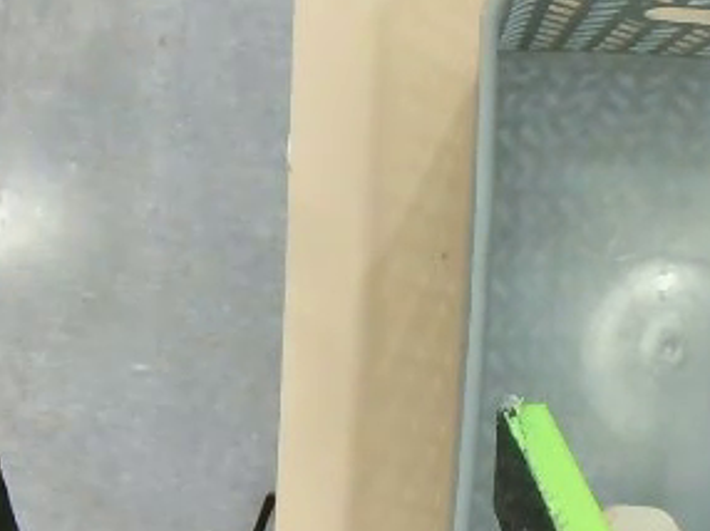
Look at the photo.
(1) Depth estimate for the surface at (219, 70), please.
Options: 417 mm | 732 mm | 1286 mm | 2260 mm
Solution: 1286 mm
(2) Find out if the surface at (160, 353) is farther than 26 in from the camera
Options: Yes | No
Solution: Yes
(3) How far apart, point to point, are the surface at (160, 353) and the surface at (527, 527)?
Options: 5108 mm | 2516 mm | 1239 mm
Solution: 1239 mm
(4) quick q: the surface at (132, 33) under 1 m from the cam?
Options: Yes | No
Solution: No
